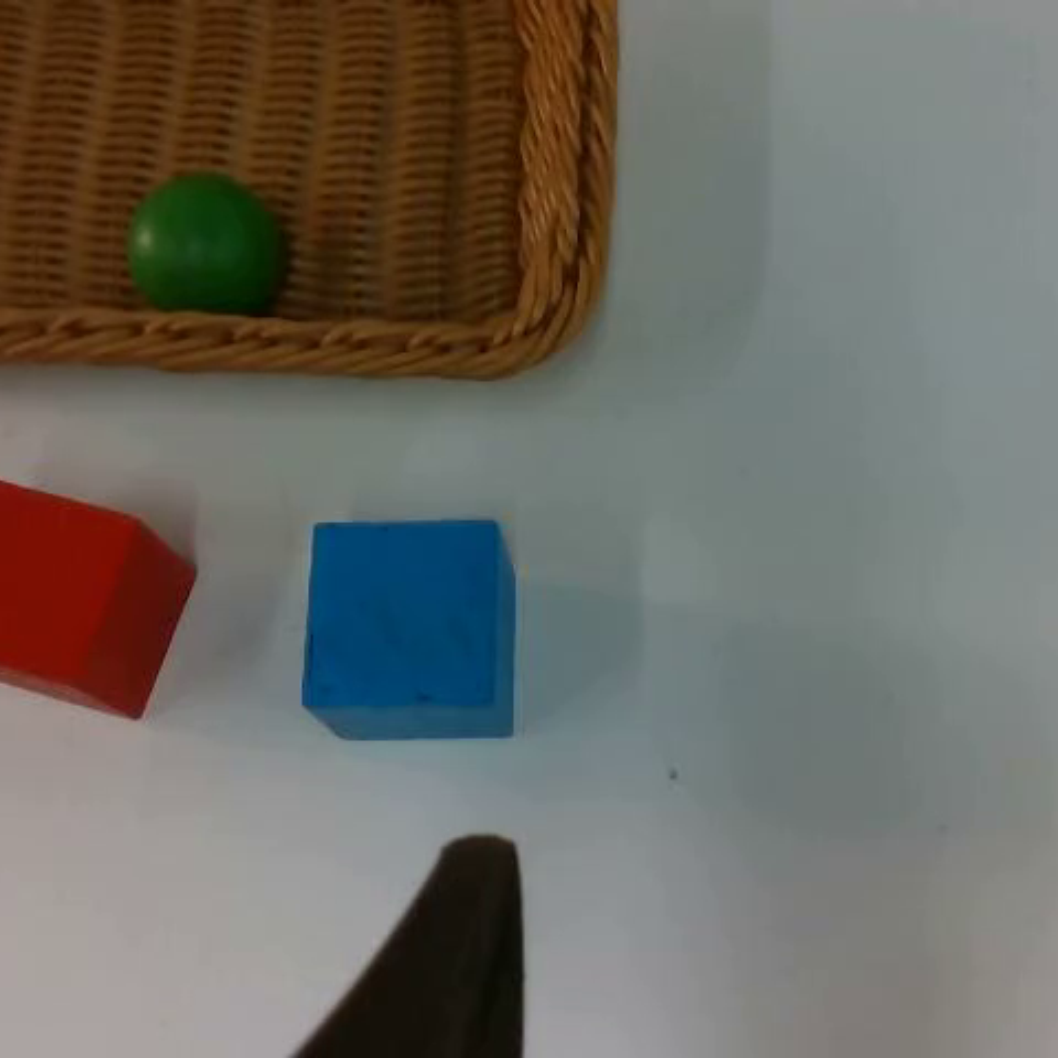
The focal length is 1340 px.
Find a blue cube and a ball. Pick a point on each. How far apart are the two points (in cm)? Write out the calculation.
Blue cube: at (411, 629), depth: about 34.1 cm
Ball: at (203, 245), depth: about 38.1 cm
Difference across the image: about 12.4 cm
Depth difference = 38.1 - 34.1 = 4.0 cm
Total distance = sqrt(difference across the image^2 + depth difference^2) = sqrt(12.4^2 + 4.0^2) = 13.0 cm
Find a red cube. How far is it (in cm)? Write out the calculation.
Pixel: (51, 598)
Edges: (19, 683), (87, 504)
Size in the image = sqrt((87 - 19)^2 + (683 - 504)^2) = 191 px
True size: about 5.0 cm
Depth = focal length * true size / size in the image = 1340 * 5.0 / 191 = 35.1 cm
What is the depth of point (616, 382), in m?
0.416
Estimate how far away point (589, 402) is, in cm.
41.5
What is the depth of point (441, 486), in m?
0.408
